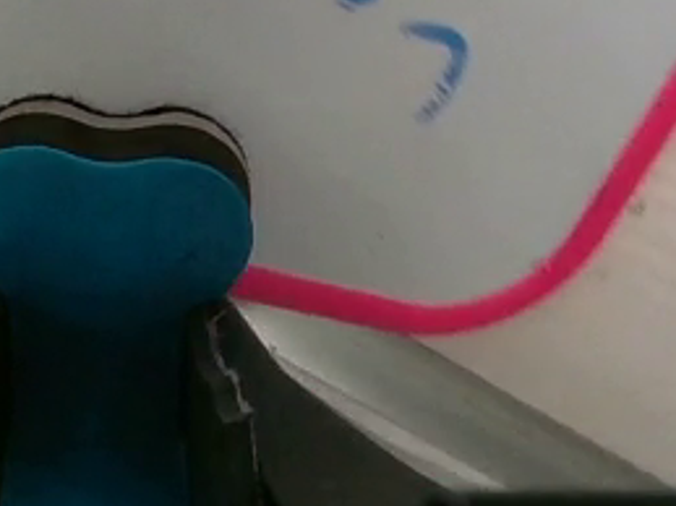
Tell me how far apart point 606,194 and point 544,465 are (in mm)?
55

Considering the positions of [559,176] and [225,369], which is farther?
[559,176]

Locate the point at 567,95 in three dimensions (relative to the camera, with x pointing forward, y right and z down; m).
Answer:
(0.171, 0.036, -0.025)

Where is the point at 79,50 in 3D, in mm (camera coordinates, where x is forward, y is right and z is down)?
(175, -45, -36)

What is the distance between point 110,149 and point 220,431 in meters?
0.05

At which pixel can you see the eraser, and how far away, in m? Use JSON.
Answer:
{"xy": [92, 220], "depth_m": 0.125}

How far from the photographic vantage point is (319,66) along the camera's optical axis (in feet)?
0.57

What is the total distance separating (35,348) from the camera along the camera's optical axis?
0.13 metres

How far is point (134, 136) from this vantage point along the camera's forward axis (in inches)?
5.05

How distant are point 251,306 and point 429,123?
4.8 centimetres

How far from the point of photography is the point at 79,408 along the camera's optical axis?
13.5 centimetres

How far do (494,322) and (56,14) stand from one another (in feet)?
0.31

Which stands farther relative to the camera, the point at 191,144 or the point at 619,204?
the point at 619,204

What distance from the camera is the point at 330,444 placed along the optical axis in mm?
91

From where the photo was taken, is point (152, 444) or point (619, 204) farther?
point (619, 204)

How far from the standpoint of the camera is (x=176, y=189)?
0.12 metres

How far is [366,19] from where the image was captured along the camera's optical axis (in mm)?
169

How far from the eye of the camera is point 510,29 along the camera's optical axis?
16.8 centimetres
